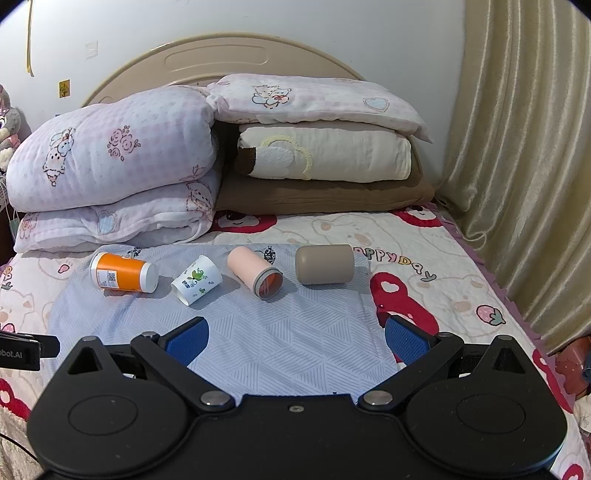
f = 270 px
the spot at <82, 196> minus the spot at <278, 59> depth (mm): -331
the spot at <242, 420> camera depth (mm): 51
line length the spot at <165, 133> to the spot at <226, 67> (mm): 569
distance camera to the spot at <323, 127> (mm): 672
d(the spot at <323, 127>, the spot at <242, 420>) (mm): 732
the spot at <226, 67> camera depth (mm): 841
